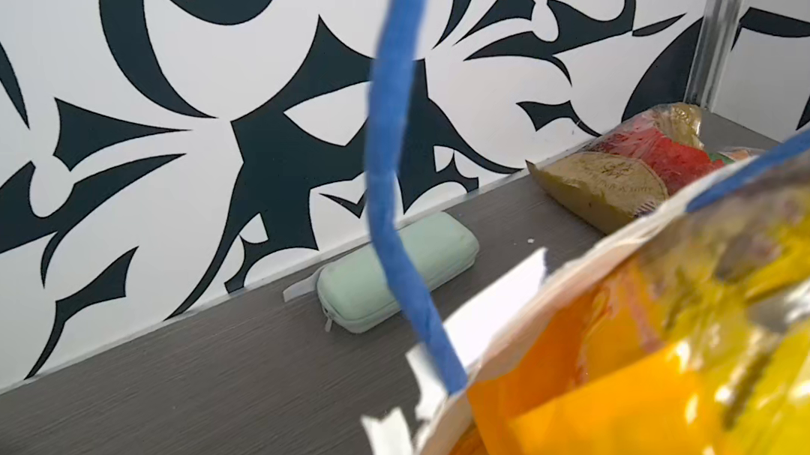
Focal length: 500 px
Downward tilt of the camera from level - 39°
